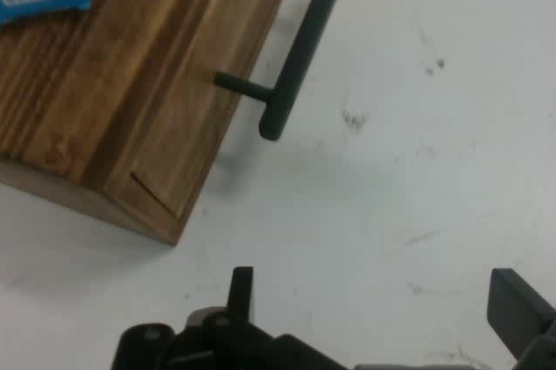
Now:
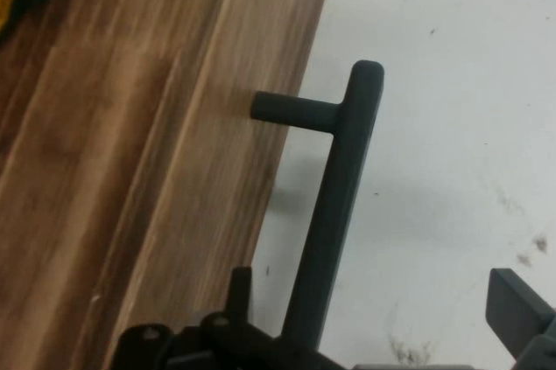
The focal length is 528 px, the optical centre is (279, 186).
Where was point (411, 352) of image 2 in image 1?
[354, 118]
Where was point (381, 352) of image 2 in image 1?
[336, 117]
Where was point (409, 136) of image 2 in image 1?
out of view
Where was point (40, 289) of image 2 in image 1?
out of view
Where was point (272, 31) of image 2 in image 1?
out of view
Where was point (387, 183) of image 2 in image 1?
[352, 21]
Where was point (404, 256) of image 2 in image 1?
[357, 65]
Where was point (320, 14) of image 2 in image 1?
out of view
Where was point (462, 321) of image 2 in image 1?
[388, 103]
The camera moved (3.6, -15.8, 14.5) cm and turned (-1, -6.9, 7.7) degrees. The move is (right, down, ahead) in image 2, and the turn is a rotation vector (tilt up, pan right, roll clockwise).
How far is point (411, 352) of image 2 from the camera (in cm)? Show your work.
Match in image 1: (354, 118)
Lens distortion: small
Corrected for the turn = (354, 118) rotated by (1, 6.9, -7.7) degrees = (410, 93)
Disparity in y = 93 - 352 = -259 px
Pixels from centre = 93 - 186 = -93 px
Depth = (focal length * move down - pixels from centre * move ahead) / disparity = (528 * (-15.8) - (-93) * 14.5) / (-259) = (-8342.4 - (-1348.5)) / (-259) = -6993.9 / (-259) = 27.0 cm
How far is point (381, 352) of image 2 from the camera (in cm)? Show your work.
Match in image 1: (336, 117)
Lens distortion: small
Corrected for the turn = (336, 117) rotated by (1, 6.9, -7.7) degrees = (391, 95)
Disparity in y = 95 - 352 = -257 px
Pixels from centre = 95 - 186 = -91 px
Depth = (focal length * move down - pixels from centre * move ahead) / disparity = (528 * (-15.8) - (-91) * 14.5) / (-257) = (-8342.4 - (-1319.5)) / (-257) = -7022.9 / (-257) = 27.3 cm
